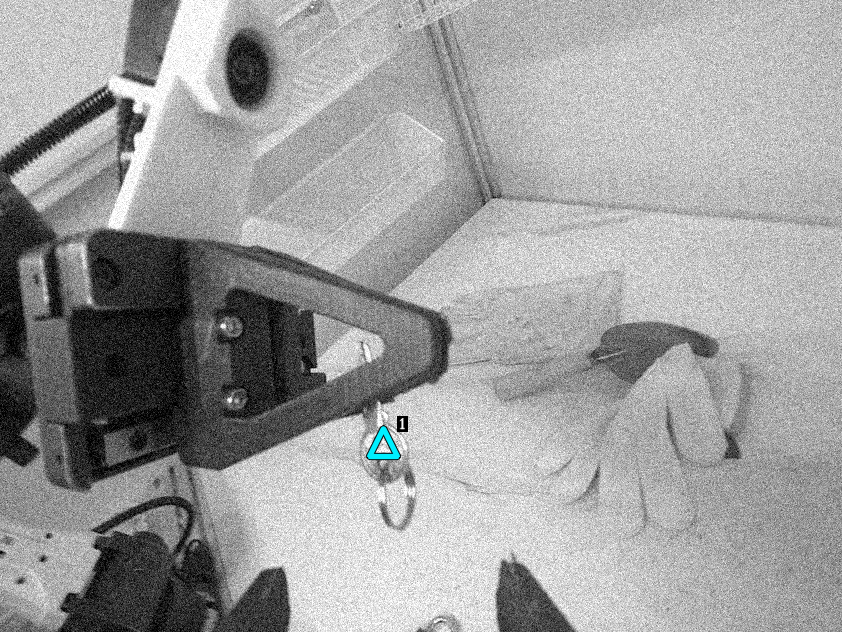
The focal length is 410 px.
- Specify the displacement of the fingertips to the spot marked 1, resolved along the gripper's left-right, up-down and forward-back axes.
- 0.000 m left, then 0.011 m up, then 0.035 m forward
